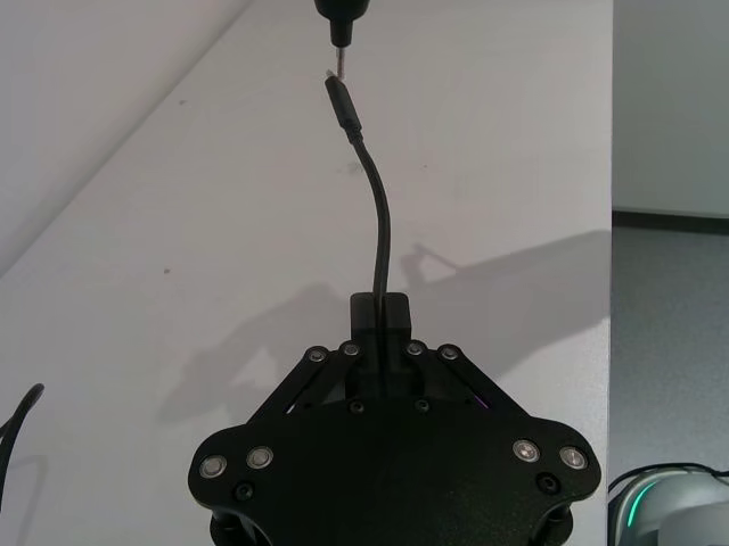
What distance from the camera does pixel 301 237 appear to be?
1.238 ft

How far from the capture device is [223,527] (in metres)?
0.107

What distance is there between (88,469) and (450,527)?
0.285 metres

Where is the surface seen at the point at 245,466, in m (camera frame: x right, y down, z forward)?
(-0.028, 0.046, 0.107)

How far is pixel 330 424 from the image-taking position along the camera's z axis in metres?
0.117

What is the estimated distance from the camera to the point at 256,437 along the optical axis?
4.48 inches

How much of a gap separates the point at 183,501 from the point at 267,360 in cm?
9.8

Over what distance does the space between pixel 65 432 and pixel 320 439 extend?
27.8 cm

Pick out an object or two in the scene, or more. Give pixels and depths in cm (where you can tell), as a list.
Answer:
- plug (343,101): 19.1 cm
- cable (383,233)

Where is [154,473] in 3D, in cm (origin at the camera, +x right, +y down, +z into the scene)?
(-13.2, 12.5, 28.0)

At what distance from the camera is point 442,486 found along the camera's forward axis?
0.335 feet

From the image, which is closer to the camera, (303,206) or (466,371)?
(466,371)

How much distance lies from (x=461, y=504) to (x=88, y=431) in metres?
0.295

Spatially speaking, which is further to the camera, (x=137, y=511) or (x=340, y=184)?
(x=340, y=184)

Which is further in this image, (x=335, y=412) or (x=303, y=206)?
(x=303, y=206)

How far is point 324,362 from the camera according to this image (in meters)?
0.154

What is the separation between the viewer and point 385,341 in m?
0.163

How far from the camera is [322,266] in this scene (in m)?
0.355
